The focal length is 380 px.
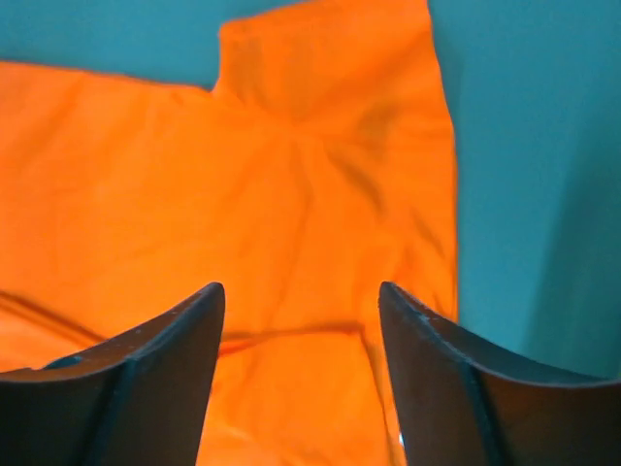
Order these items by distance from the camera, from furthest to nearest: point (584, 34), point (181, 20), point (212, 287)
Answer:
point (181, 20), point (584, 34), point (212, 287)

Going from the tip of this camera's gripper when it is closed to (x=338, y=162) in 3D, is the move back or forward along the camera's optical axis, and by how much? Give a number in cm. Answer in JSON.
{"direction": "forward", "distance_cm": 13.2}

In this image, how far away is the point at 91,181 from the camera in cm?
32.5

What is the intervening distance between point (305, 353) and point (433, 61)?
23.9 cm

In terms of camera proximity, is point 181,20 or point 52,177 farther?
point 52,177

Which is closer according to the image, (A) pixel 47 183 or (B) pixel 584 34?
(B) pixel 584 34

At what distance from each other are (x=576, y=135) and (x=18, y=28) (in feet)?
1.450

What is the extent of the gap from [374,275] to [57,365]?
23.9 centimetres

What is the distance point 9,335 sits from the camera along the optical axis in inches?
14.13

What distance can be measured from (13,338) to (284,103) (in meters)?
0.338

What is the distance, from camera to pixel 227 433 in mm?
337

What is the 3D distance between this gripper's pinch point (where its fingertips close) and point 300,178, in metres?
0.150

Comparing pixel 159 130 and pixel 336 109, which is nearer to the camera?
pixel 336 109

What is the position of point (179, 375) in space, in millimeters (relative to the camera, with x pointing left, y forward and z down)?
(33, 95, 35)

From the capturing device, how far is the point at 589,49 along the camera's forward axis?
24.1cm

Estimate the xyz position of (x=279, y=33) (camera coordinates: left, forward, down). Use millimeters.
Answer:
(22, 270, -145)

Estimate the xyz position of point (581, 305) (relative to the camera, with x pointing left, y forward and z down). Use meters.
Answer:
(-0.194, 0.268, 0.049)

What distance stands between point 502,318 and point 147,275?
0.954ft

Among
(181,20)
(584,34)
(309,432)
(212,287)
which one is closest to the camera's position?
(212,287)

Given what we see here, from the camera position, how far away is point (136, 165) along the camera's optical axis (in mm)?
314

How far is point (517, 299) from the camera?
0.908 ft

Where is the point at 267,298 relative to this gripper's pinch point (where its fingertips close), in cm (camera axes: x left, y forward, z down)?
(3.1, 16.2, 3.1)

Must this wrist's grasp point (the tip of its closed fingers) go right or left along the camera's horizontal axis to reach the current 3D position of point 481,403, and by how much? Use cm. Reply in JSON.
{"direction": "right", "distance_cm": 3.3}

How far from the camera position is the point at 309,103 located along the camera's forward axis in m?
0.278

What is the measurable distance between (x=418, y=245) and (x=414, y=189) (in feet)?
0.134

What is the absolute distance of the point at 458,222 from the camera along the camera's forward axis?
27.5cm

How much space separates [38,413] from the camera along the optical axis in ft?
0.156
